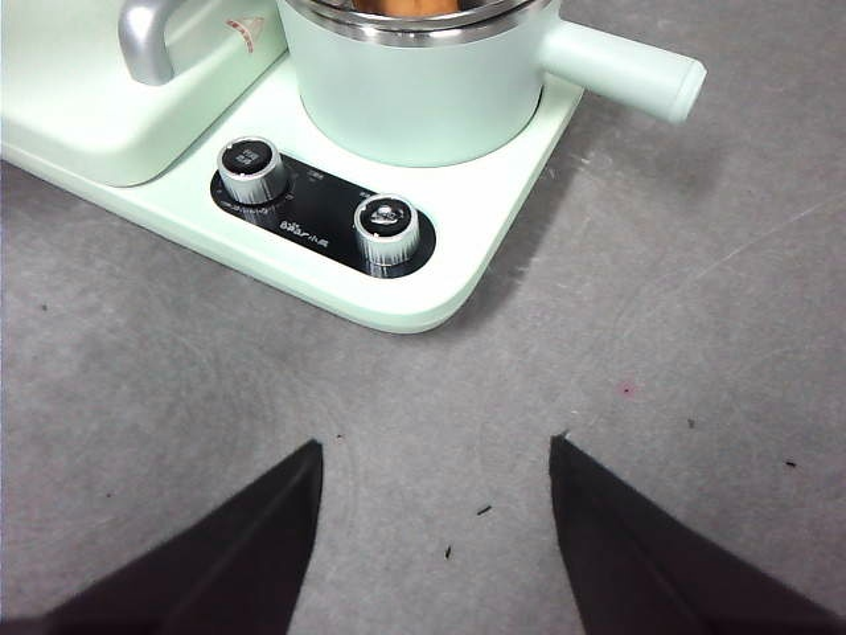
**Question:** If a conveyor moved the chrome handle sideways until it reached the gripper, would it carry the chrome handle left or right in the camera image?
**Answer:** right

**Question:** If arms enter from the left and right edges of the photo and the nearer arm always does the grasp, should the right arm take the chrome handle?
**Answer:** no

